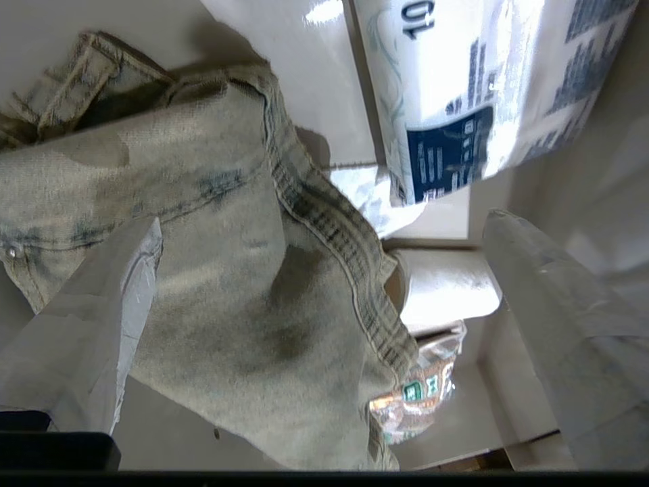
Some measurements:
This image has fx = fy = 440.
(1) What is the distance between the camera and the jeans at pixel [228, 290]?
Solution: Roughly 7.7 inches.
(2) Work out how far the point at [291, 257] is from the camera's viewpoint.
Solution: Roughly 8.4 inches.
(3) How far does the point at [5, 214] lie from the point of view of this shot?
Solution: Roughly 5.7 inches.
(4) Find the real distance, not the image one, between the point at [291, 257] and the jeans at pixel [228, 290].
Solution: Roughly 1.4 inches.
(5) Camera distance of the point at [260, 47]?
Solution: Roughly 7.3 inches.
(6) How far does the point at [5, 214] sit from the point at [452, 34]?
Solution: Roughly 6.8 inches.
